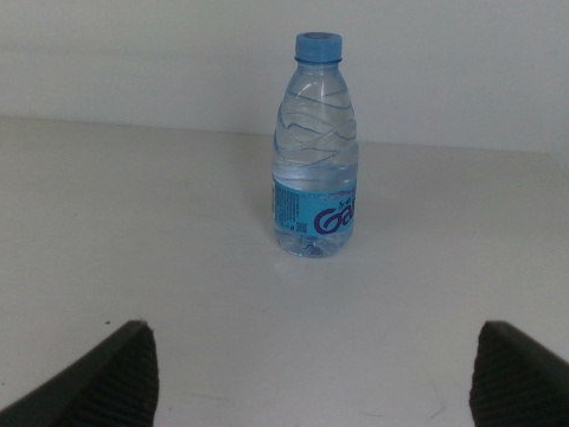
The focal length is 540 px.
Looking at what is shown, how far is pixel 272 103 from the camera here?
63.0 centimetres

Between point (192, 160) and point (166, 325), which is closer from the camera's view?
point (166, 325)

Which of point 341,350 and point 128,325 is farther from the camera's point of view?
point 341,350

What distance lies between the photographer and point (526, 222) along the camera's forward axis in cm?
47.8

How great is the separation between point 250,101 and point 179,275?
291 millimetres

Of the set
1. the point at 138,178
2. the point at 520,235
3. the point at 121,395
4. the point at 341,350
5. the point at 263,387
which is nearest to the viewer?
the point at 121,395

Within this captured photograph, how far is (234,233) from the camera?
1.497 feet

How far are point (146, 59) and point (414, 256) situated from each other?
390mm

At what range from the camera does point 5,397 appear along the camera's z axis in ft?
1.006

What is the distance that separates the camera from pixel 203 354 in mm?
337

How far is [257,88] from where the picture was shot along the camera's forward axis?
62.3cm

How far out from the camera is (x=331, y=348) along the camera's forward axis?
0.342 meters

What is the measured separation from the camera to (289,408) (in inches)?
11.89

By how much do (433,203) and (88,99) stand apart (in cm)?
43.0

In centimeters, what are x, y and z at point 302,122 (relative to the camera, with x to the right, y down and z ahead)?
(1.3, -6.3, 37.3)

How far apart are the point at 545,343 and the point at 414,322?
0.274ft

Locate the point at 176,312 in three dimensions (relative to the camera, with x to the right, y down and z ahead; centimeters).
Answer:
(-7.4, 6.8, 37.0)
